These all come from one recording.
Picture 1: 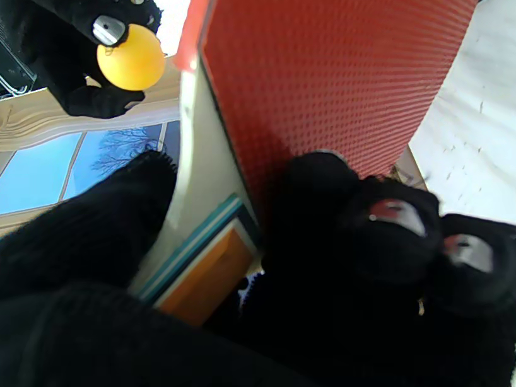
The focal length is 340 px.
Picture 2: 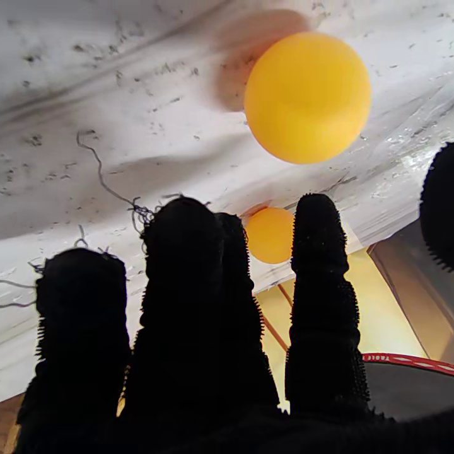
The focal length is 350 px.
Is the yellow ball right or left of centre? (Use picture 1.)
left
